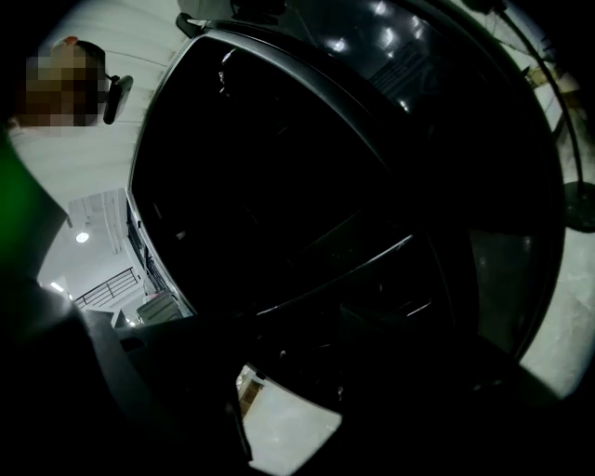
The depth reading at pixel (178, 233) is 234 millimetres.
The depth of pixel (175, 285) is 187 millimetres.
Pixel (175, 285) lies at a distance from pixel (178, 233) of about 106 millimetres.
